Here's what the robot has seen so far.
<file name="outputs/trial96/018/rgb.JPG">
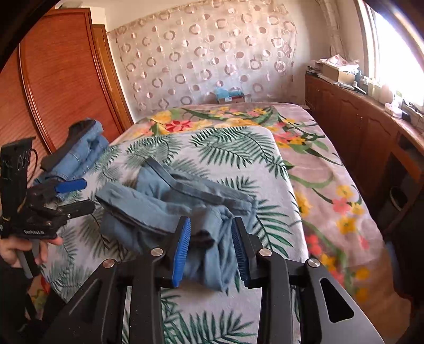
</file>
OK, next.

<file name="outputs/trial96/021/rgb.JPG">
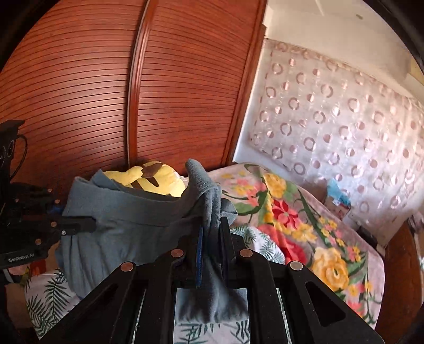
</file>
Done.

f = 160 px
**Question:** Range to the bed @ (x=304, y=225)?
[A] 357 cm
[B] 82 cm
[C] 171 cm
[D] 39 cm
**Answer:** B

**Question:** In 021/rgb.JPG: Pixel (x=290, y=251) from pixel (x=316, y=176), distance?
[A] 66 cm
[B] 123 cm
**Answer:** B

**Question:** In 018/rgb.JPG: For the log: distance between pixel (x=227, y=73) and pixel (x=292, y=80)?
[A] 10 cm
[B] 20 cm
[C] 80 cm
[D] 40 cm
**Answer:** C

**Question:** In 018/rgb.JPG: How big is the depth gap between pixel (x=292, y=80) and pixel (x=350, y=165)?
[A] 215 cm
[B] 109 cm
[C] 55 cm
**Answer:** C

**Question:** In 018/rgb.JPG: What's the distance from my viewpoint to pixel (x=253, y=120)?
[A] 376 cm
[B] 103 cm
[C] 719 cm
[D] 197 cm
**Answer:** B

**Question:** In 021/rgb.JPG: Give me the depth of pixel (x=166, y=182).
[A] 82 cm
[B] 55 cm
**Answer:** B

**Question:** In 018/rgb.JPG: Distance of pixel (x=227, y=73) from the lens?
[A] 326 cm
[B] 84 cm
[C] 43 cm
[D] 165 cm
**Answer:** D

